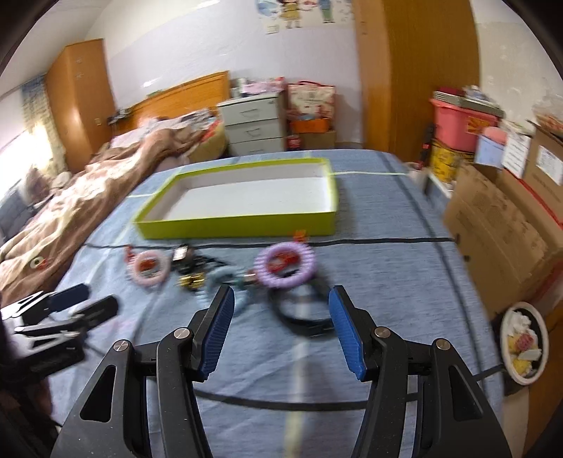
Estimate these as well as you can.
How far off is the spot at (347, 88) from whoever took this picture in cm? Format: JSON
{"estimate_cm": 139.2}

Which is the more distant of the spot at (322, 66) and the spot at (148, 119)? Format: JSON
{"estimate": "spot at (148, 119)"}

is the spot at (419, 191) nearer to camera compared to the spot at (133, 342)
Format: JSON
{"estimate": false}

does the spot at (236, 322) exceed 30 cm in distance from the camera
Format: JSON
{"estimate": false}

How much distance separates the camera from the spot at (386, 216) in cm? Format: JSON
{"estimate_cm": 25.3}

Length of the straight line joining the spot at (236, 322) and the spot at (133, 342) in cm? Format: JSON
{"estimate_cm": 11.0}

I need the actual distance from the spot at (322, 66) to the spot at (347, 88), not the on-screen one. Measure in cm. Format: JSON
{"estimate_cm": 27.5}

